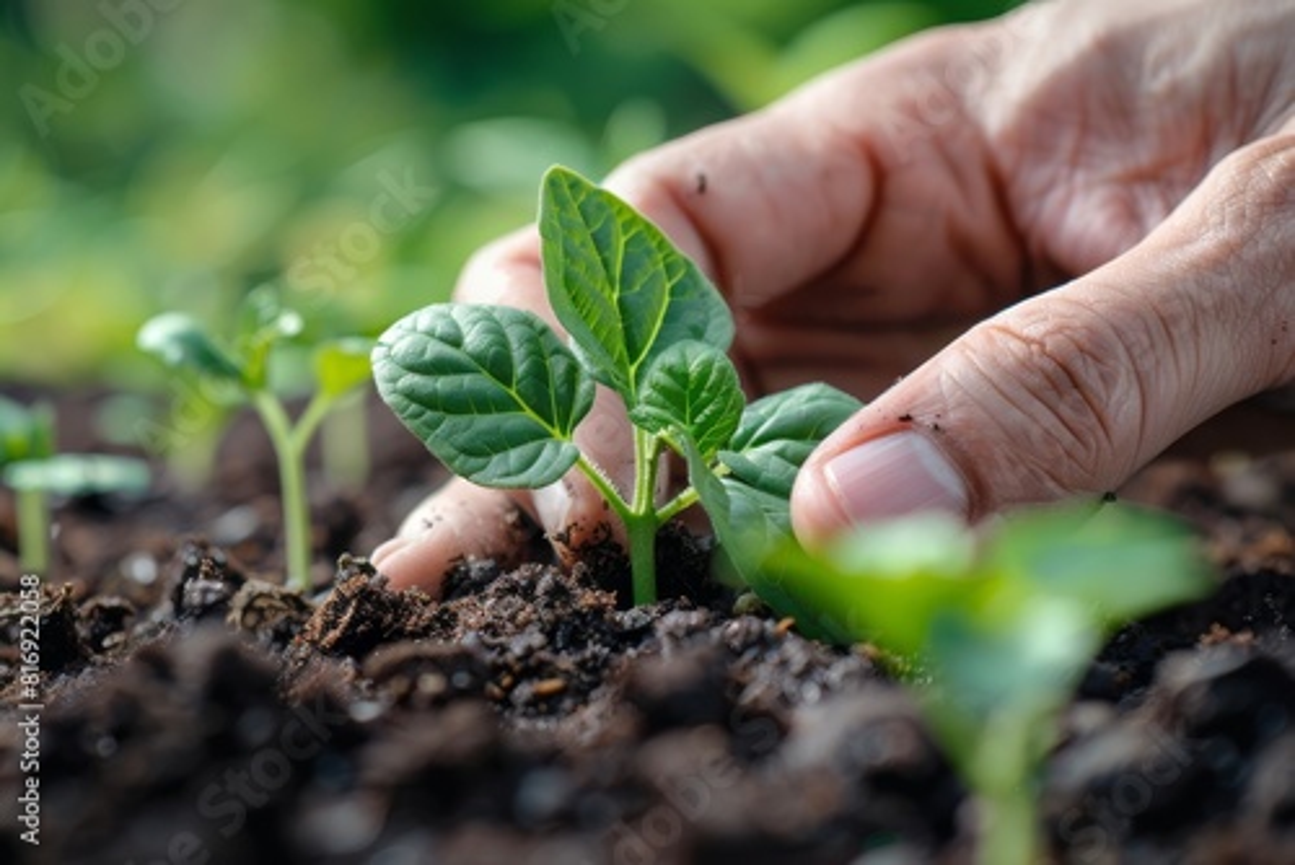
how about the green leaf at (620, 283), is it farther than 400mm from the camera no
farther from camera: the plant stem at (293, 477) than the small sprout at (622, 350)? yes
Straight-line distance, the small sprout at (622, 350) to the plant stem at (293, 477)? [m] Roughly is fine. 0.10m
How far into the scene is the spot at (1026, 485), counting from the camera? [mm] Its depth is about 304mm.
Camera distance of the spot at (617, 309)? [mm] 303mm from the camera.
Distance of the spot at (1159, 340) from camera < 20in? yes
